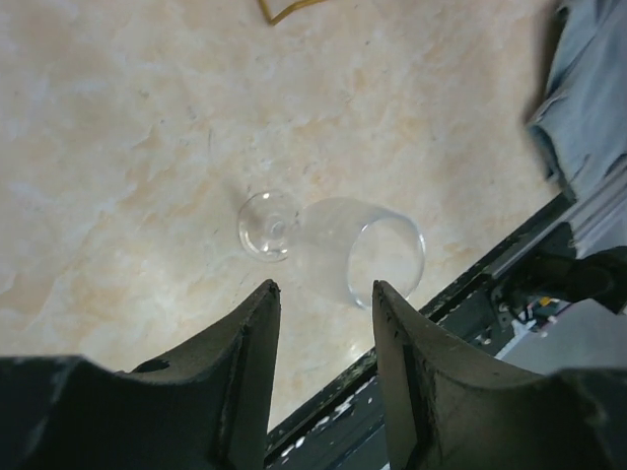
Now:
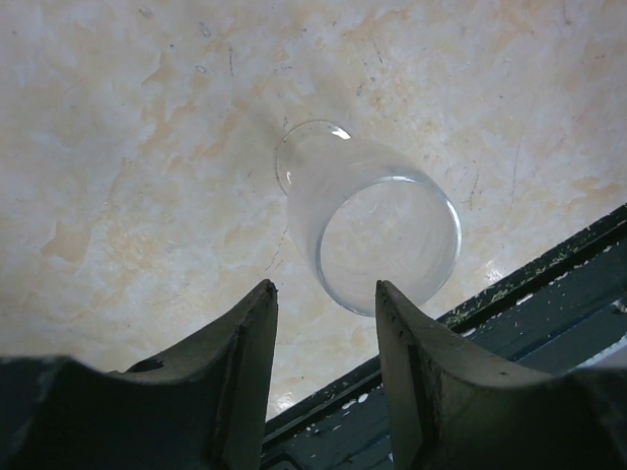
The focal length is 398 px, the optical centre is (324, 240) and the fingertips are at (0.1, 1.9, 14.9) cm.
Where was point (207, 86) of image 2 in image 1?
[187, 156]
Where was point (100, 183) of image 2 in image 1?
[74, 234]
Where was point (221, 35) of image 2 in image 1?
[204, 118]
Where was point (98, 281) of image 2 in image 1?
[51, 335]
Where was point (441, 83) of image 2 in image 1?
[360, 170]
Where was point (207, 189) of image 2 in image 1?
[177, 243]
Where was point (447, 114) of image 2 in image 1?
[365, 192]
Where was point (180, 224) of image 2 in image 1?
[147, 276]
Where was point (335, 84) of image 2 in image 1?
[288, 164]
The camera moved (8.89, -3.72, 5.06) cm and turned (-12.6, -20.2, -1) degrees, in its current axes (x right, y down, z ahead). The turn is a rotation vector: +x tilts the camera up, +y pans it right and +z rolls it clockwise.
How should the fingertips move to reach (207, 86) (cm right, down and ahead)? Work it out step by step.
Same point in image 1: (187, 156)
Lens distortion: small
With the camera's turn undone = (187, 156) rotated by (12.6, 20.2, 1) degrees = (331, 64)
Disparity in x = 331 - 207 = 124 px
Pixels from centre = 331 - 324 = 7 px
Depth = (focal length * move right - pixels from centre * move ahead) / disparity = (398 * 8.89 - 7 * 5.06) / 124 = (3538.22 - 35.42) / 124 = 3502.8 / 124 = 28.2 cm
Right of the camera = (x - centre x) * depth / focal length = (207 - 324) * 28.2 / 398 = -8.3 cm
Down from the camera = (y - centre y) * depth / focal length = (86 - 240) * 28.2 / 398 = -10.9 cm
From the fingertips = (right, down, depth) - fingertips = (-8.3, -10.9, 28.2) - (0.1, 1.9, 14.9) = (-8.4, -12.8, 13.3) cm
Is that point where the fingertips would close? no
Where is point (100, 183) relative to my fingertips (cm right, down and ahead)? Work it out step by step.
Same point in image 1: (74, 234)
Lens distortion: small
With the camera's turn undone = (74, 234) rotated by (12.6, 20.2, 1) degrees = (237, 148)
Disparity in x = 237 - 100 = 137 px
Pixels from centre = 237 - 324 = -87 px
Depth = (focal length * move right - pixels from centre * move ahead) / disparity = (398 * 8.89 - (-87) * 5.06) / 137 = (3538.22 - (-440.22)) / 137 = 3978.44 / 137 = 29.0 cm
Right of the camera ≈ -16.5 cm
Down from the camera ≈ -4.2 cm
From the fingertips = (right, down, depth) - fingertips = (-16.5, -4.2, 29.0) - (0.1, 1.9, 14.9) = (-16.6, -6.1, 14.1) cm
Is that point where the fingertips would close? no
